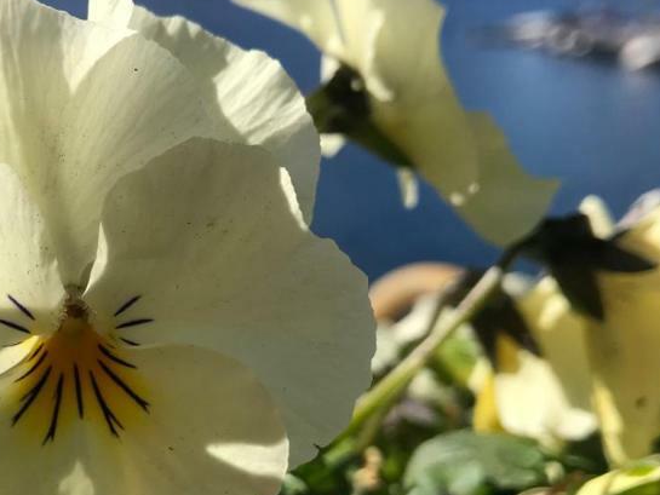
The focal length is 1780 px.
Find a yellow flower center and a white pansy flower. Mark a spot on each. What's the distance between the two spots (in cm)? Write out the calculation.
Yellow flower center: at (75, 368), depth ~ 17.9 cm
White pansy flower: at (53, 297), depth ~ 17.1 cm
Difference across the image ~ 0.8 cm
Depth difference = 17.9 - 17.1 = 0.8 cm
Distance = sqrt(difference across the image**2 + depth difference**2) = sqrt(0.8**2 + 0.8**2) = 1.1 cm
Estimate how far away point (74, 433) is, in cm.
17.8
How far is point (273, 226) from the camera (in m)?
0.17
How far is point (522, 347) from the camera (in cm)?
25.6
